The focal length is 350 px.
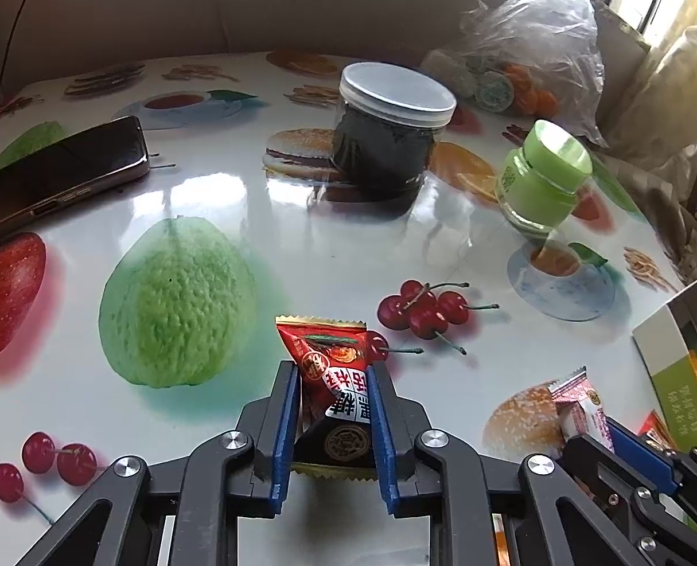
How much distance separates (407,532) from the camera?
0.107m

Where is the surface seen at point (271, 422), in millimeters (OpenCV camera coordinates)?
(-20, 37, 86)

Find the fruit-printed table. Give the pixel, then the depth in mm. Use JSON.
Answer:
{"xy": [275, 219], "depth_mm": 181}

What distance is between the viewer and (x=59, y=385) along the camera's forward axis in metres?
0.106

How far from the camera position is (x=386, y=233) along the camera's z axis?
0.629ft

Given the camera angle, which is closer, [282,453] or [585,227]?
[282,453]

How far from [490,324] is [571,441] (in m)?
0.074

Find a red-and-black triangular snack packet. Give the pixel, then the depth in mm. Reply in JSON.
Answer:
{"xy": [332, 391], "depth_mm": 108}

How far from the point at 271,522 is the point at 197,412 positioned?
0.164 ft

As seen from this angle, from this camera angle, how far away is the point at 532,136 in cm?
18.9

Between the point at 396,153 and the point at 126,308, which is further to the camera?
the point at 396,153

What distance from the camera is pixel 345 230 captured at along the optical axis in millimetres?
186

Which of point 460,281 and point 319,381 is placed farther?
point 460,281

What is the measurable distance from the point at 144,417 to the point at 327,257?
11.2 cm

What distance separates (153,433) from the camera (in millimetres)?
109

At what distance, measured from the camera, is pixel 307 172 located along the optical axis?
0.687 ft

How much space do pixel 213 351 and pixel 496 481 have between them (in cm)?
11.3

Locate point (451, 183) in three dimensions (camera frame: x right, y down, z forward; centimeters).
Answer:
(7.3, -7.0, 23.5)

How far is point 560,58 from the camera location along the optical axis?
270 millimetres
